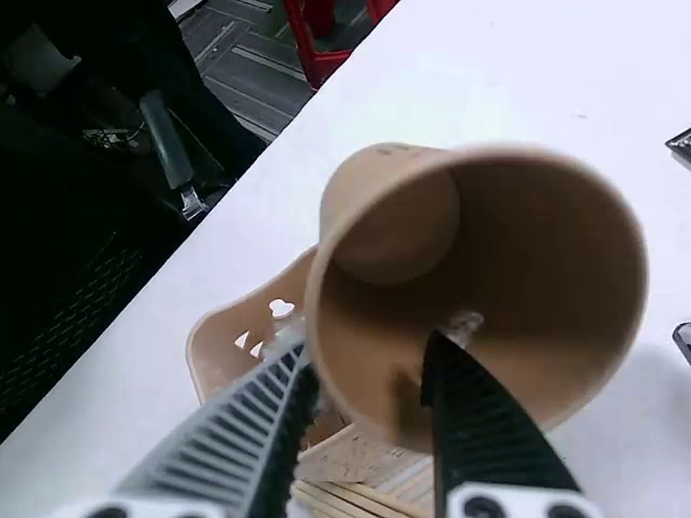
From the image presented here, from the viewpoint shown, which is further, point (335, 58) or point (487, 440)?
point (335, 58)

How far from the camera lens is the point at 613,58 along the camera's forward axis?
1.297 feet

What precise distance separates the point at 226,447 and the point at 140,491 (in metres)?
0.016

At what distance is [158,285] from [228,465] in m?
0.383

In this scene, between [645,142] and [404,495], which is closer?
[404,495]

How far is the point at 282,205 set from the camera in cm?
43.4

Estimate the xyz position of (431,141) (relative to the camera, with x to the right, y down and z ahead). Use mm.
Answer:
(72, -100, 414)

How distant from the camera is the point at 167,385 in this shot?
0.391 m

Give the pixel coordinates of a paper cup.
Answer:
(507, 248)

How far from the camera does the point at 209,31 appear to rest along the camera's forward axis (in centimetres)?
168.5

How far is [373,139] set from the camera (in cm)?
43.4

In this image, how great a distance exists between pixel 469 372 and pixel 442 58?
1.320ft

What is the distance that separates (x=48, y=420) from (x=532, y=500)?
44.7 cm

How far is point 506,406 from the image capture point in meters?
0.102

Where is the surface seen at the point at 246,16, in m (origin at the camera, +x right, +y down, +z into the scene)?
(-0.336, -0.823, 1.656)

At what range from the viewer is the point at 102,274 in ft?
1.822

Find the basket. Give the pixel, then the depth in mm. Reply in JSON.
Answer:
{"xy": [232, 336], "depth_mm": 229}

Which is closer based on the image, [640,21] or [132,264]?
[640,21]

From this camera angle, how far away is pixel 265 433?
0.096 meters
